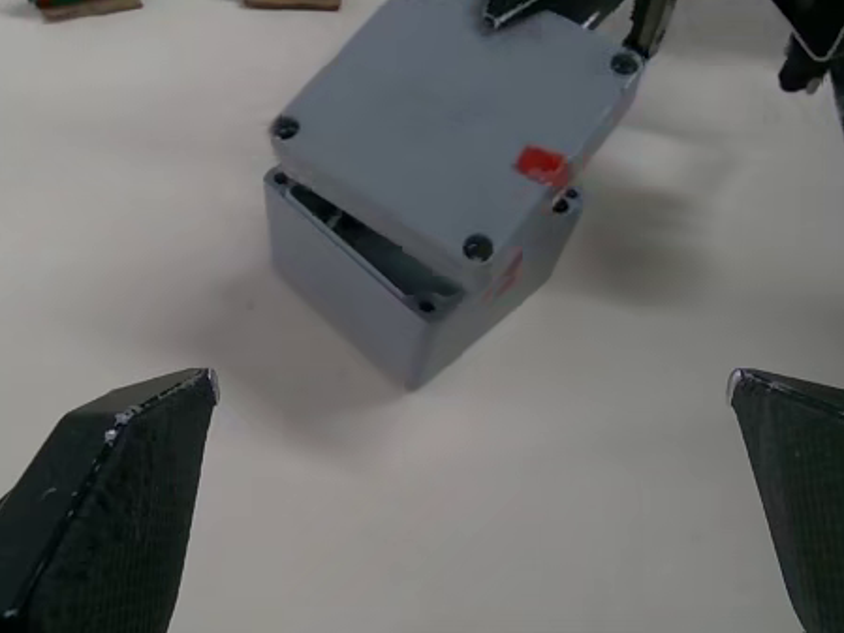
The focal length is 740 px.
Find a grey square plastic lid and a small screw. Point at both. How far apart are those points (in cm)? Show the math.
Grey square plastic lid: at (422, 119), depth ~ 19.9 cm
Small screw: at (286, 128), depth ~ 20.6 cm
Gap in the image plane ~ 3.7 cm
Depth gap = 20.6 - 19.9 = 0.7 cm
Total distance = sqrt(gap in the image plane**2 + depth gap**2) = sqrt(3.7**2 + 0.7**2) = 3.8 cm
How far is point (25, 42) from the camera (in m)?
0.313
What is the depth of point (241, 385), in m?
0.233
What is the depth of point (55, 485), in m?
0.066
